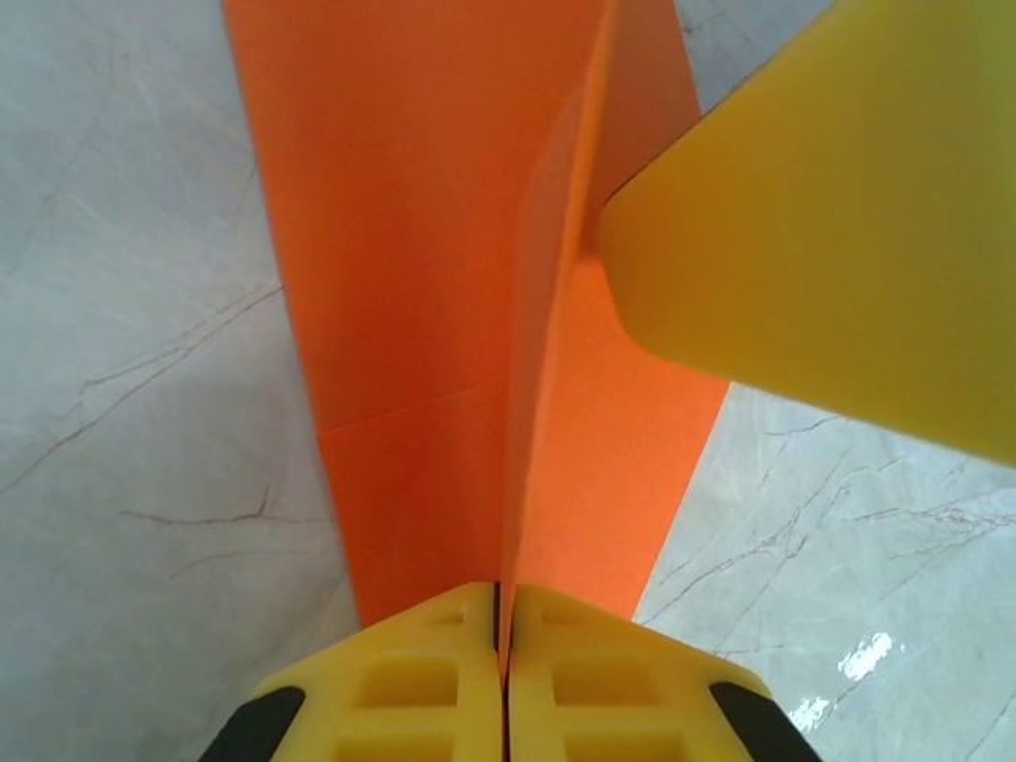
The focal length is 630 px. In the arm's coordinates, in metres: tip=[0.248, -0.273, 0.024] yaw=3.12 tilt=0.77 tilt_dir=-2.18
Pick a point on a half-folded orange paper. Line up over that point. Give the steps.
Half-folded orange paper: pixel (415, 238)
Spot straight below the gripper: (482, 610)
Offset right in the picture ≈ -0.013 m
Offset up in the picture ≈ 0.060 m
Picture right, in the arm's axes = (cos(yaw), sin(yaw)) = (cos(3.12), sin(3.12)) = (-1.000, 0.022)
Picture up, in the arm's axes = (-sin(yaw), cos(yaw)) = (-0.022, -1.000)
Move = offset right × picture right + offset up × picture up = -0.013 × (-1.000, 0.022) + 0.060 × (-0.022, -1.000) = (0.012, -0.060) m
Target = tip + move = (0.248, -0.273) + (0.012, -0.060) = (0.260, -0.333) m
Distance to move = √(0.012² + (-0.060)²) = 0.061 m
Already lined up (within 0.02 m)? 0.061 ≥ 0.02, so no
